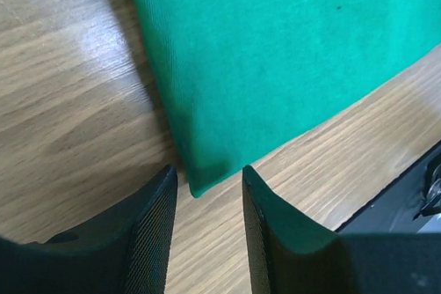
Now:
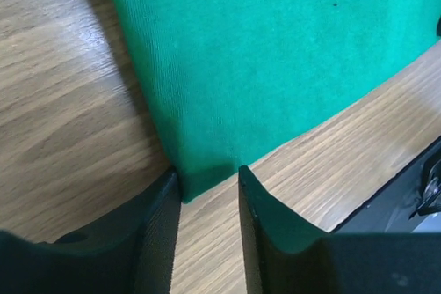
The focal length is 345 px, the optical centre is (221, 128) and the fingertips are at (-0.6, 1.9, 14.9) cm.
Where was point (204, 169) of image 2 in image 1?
[214, 164]
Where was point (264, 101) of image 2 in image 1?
[272, 99]
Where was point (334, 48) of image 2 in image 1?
[338, 49]
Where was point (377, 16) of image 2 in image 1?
[378, 18]
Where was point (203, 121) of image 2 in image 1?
[215, 117]
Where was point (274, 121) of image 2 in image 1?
[281, 118]
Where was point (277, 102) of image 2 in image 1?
[284, 100]
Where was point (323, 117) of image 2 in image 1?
[328, 115]
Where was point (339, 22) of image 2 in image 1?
[343, 24]
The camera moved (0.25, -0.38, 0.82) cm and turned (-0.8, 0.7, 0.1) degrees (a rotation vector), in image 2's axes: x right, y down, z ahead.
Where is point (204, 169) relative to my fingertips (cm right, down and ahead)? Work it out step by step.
Same point in image 1: (214, 164)
Lens distortion: small
Without the rotation = (214, 164) rotated by (0.8, -0.7, -0.1) degrees = (210, 159)
Shift in y = 159 - 169 = -10 px
Pixels from centre = 159 - 128 = 31 px
Depth = (focal length · move down - pixels from centre · move ahead) / shift = (345 · (-0.38) - 31 · 0.82) / (-10) = (-131.1 - 25.42) / (-10) = -156.52 / (-10) = 15.7 cm
Right of the camera = (x - centre x) · depth / focal length = (204 - 221) · 15.7 / 345 = -0.8 cm
Down from the camera = (y - centre y) · depth / focal length = (169 - 128) · 15.7 / 345 = 1.9 cm
From the fingertips = (right, down, depth) - fingertips = (-0.8, 1.9, 15.7) - (-0.6, 1.9, 14.9) = (-0.2, 0.0, 0.8) cm
Between the fingers? yes
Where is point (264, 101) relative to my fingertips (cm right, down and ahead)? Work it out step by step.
Same point in image 1: (272, 99)
Lens distortion: small
Without the rotation = (272, 99) rotated by (0.8, -0.7, -0.1) degrees = (268, 94)
Shift in y = 94 - 101 = -7 px, too small to triangulate
Depth by eye ≈ 15.6 cm
Right of the camera = (x - centre x) · depth / focal length = (264 - 221) · 15.6 / 345 = 1.9 cm
Down from the camera = (y - centre y) · depth / focal length = (101 - 128) · 15.6 / 345 = -1.2 cm
From the fingertips = (right, down, depth) - fingertips = (1.9, -1.2, 15.6) - (-0.6, 1.9, 14.9) = (2.5, -3.1, 0.7) cm
Between the fingers? no
